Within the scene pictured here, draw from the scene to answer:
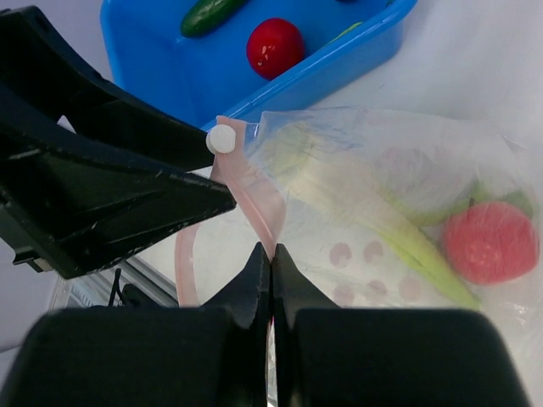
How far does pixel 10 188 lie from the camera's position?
12.1cm

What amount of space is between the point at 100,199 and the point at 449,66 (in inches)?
15.81

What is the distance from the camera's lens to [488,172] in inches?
14.14

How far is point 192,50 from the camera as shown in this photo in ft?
1.89

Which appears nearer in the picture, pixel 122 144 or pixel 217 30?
pixel 122 144

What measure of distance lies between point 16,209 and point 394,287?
0.37 meters

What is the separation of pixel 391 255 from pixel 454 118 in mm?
174

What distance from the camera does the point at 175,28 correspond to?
570 mm

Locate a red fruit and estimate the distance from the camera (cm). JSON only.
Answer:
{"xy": [275, 47], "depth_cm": 41.8}

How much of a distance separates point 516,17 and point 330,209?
0.961ft

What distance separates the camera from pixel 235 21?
0.54 m

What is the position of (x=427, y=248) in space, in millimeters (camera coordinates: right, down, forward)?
(168, 45, 365)

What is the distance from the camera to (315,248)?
1.478ft

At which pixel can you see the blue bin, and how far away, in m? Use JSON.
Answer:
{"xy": [170, 76], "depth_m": 0.552}

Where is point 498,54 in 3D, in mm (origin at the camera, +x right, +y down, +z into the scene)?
(246, -168, 361)

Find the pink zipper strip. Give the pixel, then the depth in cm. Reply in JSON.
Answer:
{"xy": [260, 199], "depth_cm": 16.0}

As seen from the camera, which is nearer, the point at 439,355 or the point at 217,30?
the point at 439,355

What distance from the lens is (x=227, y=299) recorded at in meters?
0.08

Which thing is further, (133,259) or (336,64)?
(133,259)

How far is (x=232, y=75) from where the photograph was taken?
1.744ft
